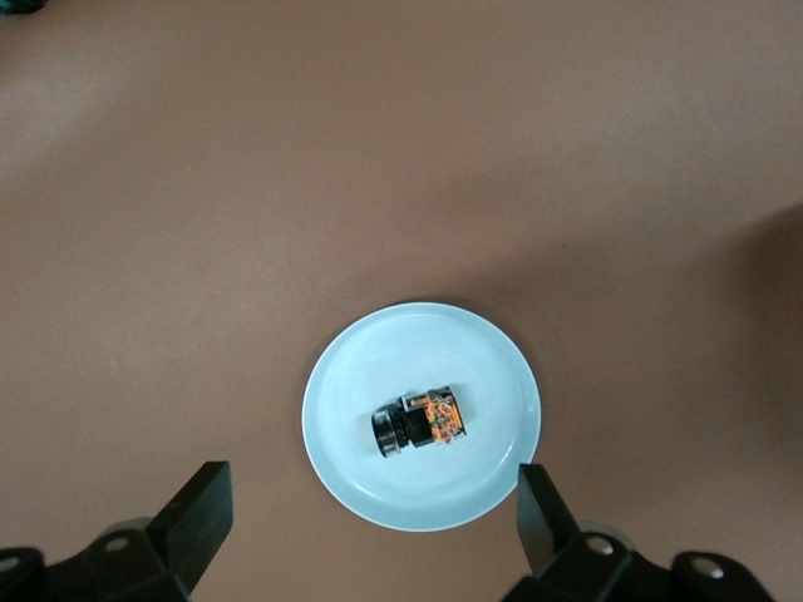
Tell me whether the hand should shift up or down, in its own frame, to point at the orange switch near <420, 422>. Down.
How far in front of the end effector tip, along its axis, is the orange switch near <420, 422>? Approximately 199 mm.
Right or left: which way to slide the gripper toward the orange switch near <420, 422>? Right.
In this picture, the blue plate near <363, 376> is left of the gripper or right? Left.
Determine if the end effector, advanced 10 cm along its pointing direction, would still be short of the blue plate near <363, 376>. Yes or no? Yes.
